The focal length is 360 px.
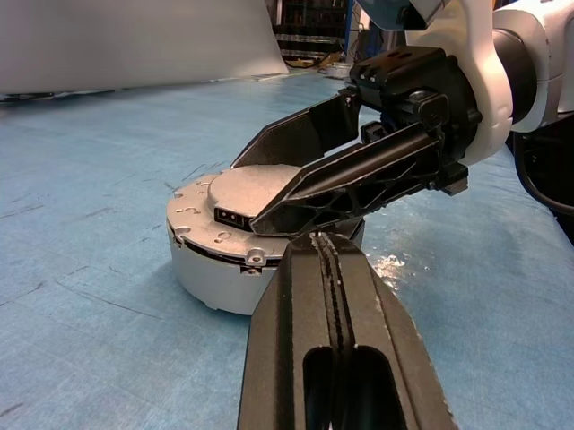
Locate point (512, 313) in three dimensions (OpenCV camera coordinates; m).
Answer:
(0.108, 0.047, 0.168)

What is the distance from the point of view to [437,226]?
24.5 cm

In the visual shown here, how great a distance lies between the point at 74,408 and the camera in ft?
0.36

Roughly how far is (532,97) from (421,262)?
3.86 inches

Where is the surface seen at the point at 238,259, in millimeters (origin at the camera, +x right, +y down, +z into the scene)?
(-18, 16, 132)

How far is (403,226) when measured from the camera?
0.24 meters

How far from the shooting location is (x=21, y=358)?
12.5 cm

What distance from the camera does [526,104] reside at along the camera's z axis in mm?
161

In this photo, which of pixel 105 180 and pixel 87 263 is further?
pixel 105 180

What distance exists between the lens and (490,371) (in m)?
0.14

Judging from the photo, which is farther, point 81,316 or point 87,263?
point 87,263

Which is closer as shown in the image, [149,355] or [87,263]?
[149,355]

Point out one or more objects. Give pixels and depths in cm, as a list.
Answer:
- motor housing (225, 260): 13.3 cm

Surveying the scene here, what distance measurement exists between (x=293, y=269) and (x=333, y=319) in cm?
1.5

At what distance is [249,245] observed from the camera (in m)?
0.14

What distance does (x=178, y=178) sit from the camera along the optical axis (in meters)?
0.29

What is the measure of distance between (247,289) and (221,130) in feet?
1.11

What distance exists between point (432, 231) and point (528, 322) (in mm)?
86
